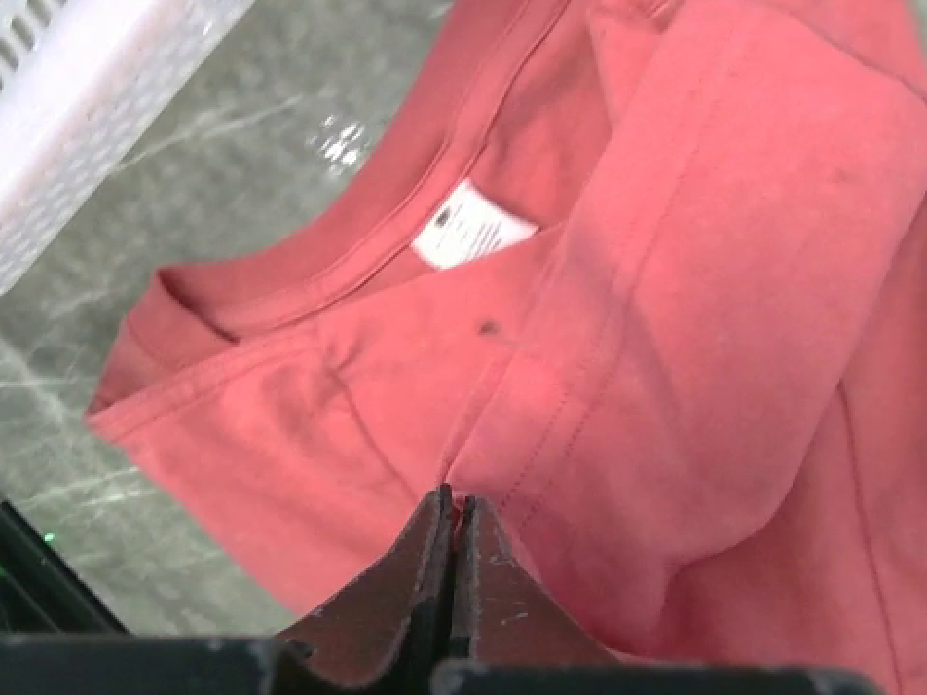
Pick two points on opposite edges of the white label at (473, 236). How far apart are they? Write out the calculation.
True size ≈ 2.4 cm
Endpoints: (449, 267), (498, 206)
Size in the image = √((498 − 449)² + (267 − 206)²) = 78 px
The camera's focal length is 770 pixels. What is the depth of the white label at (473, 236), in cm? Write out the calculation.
Distance = focal length × true size / size in the image = 770 × 2.4 / 78 = 23.7 cm
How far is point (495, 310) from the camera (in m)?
0.238
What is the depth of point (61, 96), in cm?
13.6
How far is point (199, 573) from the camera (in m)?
0.297
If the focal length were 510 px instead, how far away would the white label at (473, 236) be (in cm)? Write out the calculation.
Distance = focal length × true size / size in the image = 510 × 2.4 / 78 = 15.7 cm
